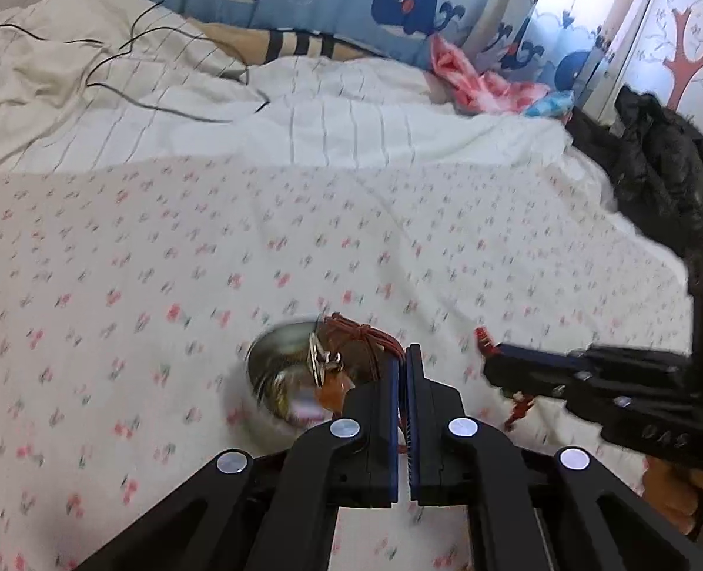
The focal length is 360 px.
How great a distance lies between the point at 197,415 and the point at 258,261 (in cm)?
16.1

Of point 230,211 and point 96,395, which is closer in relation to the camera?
point 96,395

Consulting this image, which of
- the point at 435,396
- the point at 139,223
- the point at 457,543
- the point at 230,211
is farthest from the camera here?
the point at 230,211

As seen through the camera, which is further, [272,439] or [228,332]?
[228,332]

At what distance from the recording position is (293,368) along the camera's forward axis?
244mm

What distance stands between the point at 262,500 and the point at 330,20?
1.057 metres

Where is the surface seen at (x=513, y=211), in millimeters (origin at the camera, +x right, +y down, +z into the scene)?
(261, -119, 538)

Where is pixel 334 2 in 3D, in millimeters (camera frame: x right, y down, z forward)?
(-72, -752, 758)

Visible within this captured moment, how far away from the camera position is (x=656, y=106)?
69.9 centimetres

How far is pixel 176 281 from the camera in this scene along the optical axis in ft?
0.899

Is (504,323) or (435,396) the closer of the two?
(435,396)

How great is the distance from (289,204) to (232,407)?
0.252m

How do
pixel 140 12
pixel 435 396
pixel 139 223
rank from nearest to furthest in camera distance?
1. pixel 435 396
2. pixel 139 223
3. pixel 140 12

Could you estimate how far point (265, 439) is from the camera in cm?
19.8

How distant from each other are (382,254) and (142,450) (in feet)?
0.972

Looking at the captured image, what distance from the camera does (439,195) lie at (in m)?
0.500

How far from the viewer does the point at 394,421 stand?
87 millimetres

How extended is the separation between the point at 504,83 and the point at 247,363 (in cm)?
124.7

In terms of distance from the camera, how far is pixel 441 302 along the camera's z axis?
0.352m

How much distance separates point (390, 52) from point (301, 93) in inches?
18.47

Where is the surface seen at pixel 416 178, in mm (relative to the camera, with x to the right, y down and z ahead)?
(96, -161, 526)

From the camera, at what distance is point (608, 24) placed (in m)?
0.883

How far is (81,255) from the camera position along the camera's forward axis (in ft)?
0.860
